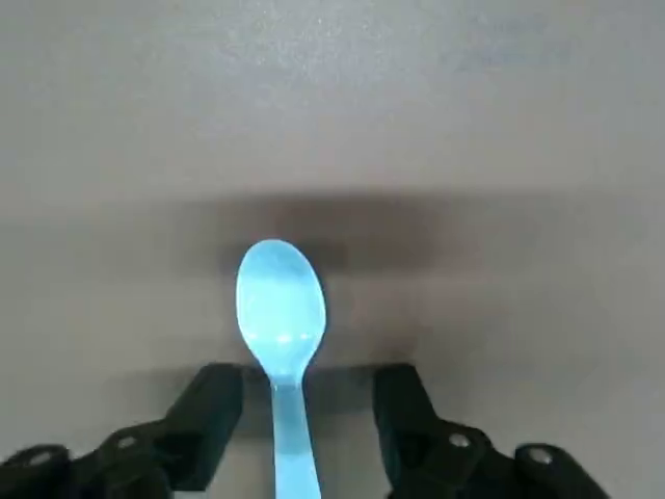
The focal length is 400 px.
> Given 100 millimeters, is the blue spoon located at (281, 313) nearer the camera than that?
nope
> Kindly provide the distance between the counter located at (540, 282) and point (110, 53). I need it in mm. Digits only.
171
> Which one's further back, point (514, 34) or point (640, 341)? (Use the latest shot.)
point (640, 341)
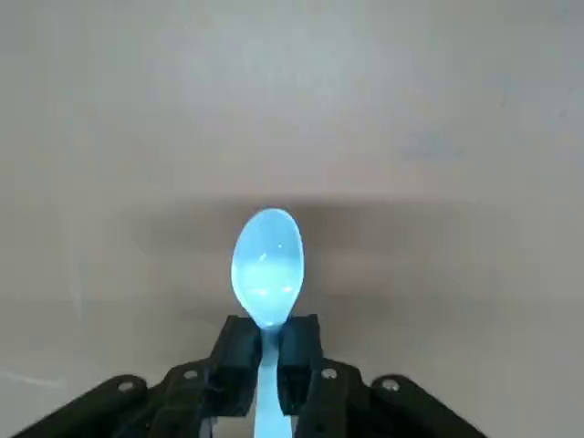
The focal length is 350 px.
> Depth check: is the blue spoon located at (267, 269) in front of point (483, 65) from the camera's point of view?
yep
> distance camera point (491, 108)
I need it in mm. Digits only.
202
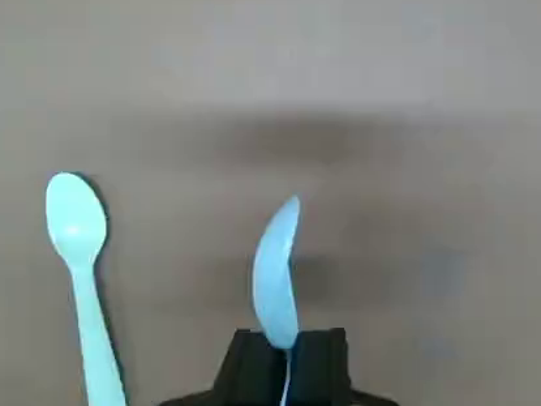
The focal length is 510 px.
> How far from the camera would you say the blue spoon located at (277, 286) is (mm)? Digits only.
139
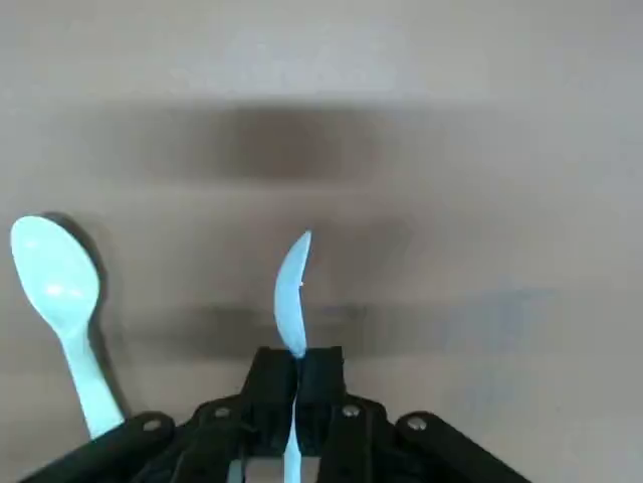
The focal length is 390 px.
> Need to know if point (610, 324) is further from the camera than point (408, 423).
yep
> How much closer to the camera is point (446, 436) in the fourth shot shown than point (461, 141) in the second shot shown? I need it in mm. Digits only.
112
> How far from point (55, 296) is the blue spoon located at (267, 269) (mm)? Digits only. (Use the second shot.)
178
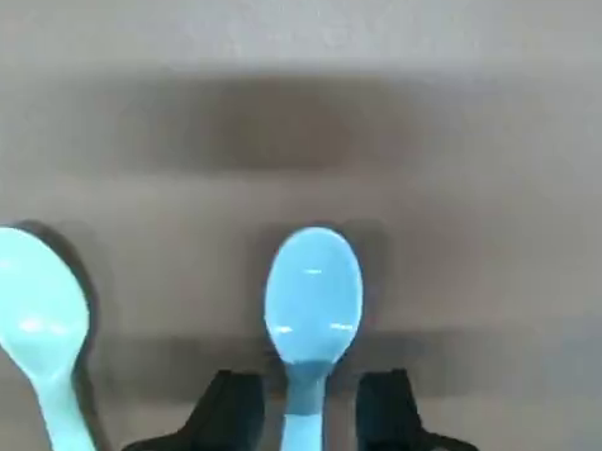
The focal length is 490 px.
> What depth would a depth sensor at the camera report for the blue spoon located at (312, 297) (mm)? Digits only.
161
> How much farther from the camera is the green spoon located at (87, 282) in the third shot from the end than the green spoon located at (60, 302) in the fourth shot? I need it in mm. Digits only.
134
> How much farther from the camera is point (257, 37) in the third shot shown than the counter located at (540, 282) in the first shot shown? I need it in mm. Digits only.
124
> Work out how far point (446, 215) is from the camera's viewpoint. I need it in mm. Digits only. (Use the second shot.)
216
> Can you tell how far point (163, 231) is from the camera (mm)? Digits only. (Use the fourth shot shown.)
170
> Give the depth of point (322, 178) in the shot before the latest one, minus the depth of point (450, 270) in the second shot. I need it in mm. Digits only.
-58
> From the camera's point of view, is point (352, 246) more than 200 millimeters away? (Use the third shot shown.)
yep
